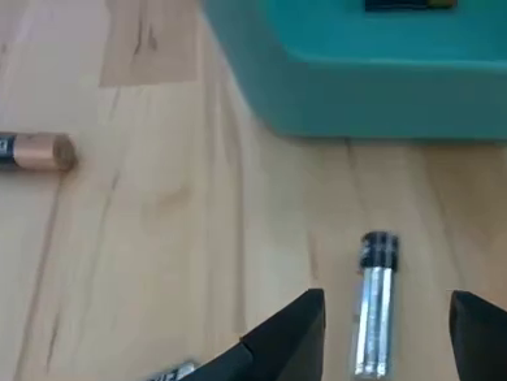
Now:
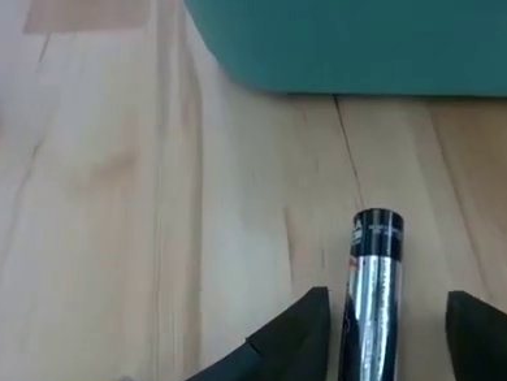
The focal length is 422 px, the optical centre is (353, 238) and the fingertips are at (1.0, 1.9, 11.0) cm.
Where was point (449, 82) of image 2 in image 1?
[439, 130]
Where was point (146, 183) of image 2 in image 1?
[199, 210]
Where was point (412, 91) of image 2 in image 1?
[409, 136]
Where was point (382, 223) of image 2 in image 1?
[383, 242]
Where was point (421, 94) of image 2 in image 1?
[416, 137]
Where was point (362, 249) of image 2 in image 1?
[367, 262]
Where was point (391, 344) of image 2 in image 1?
[389, 332]
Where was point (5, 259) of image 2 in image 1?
[97, 268]
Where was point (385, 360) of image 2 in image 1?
[384, 345]
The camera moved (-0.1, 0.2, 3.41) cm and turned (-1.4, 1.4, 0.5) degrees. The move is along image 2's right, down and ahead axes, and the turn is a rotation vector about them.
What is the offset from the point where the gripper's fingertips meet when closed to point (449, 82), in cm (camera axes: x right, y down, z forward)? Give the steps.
Match in image 1: (439, 130)
Lens distortion: small
Corrected for the turn = (439, 130) rotated by (1.4, -1.4, -0.5) degrees = (428, 119)
Disparity in y = 119 - 82 = 37 px
Pixels from centre = 119 - 238 = -119 px
Depth = (focal length × move down - pixels from centre × move ahead) / disparity = (422 × 0.2 - (-119) × 3.41) / 37 = (84.4 - (-405.79)) / 37 = 490.19 / 37 = 13.2 cm
Right of the camera = (x - centre x) × depth / focal length = (449 - 353) × 13.2 / 422 = 3.0 cm
Down from the camera = (y - centre y) × depth / focal length = (82 - 238) × 13.2 / 422 = -4.9 cm
Offset = (right, down, depth) - fingertips = (3.0, -4.9, 13.2) - (1.0, 1.9, 11.0) = (2.0, -6.8, 2.2) cm
Would closing now pinch that exact spot? no
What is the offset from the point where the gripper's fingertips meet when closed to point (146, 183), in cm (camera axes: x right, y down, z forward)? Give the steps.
Match in image 1: (199, 210)
Lens distortion: small
Corrected for the turn = (199, 210) rotated by (1.4, -1.4, -0.5) degrees = (187, 201)
Disparity in x = 187 - 146 = 41 px
Pixels from centre = 187 - 353 = -166 px
Depth = (focal length × move right - pixels from centre × move ahead) / disparity = (422 × (-0.1) - (-166) × 3.41) / 41 = (-42.2 - (-566.06)) / 41 = 523.86 / 41 = 12.8 cm
Right of the camera = (x - centre x) × depth / focal length = (146 - 353) × 12.8 / 422 = -6.3 cm
Down from the camera = (y - centre y) × depth / focal length = (183 - 238) × 12.8 / 422 = -1.7 cm
Offset = (right, down, depth) - fingertips = (-6.3, -1.7, 12.8) - (1.0, 1.9, 11.0) = (-7.3, -3.6, 1.8) cm
Would closing now pinch that exact spot? no
